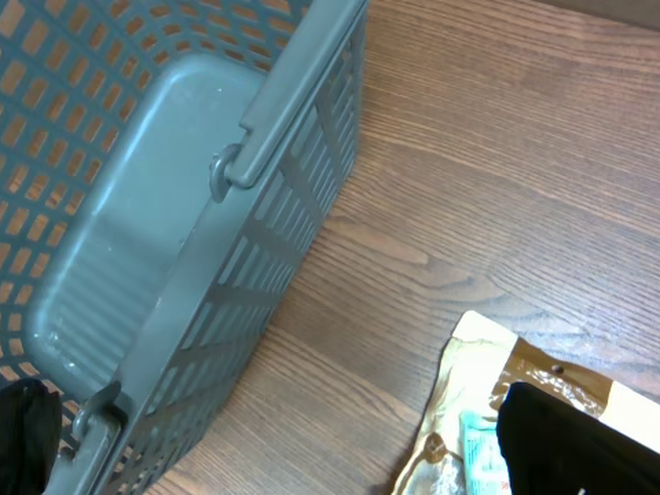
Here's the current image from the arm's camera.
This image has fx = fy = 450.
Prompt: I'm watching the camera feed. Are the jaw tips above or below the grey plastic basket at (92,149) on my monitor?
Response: Below

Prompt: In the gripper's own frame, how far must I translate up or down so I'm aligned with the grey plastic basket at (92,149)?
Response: Down: 3.3 centimeters

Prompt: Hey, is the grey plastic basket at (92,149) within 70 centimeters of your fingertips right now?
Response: Yep

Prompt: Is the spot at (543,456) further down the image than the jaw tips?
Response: Yep

